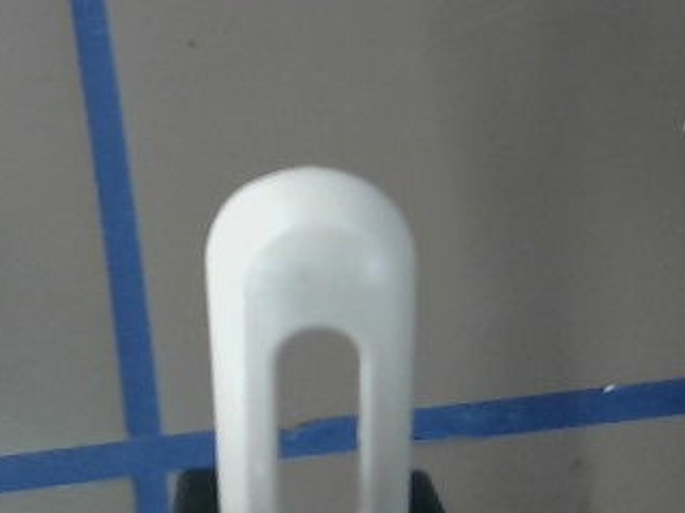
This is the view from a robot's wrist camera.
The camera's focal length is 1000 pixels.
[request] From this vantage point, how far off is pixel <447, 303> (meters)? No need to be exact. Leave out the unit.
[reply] 0.28
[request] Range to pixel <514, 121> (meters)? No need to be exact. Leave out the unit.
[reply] 0.28
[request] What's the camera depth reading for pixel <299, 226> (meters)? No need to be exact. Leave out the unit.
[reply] 0.13
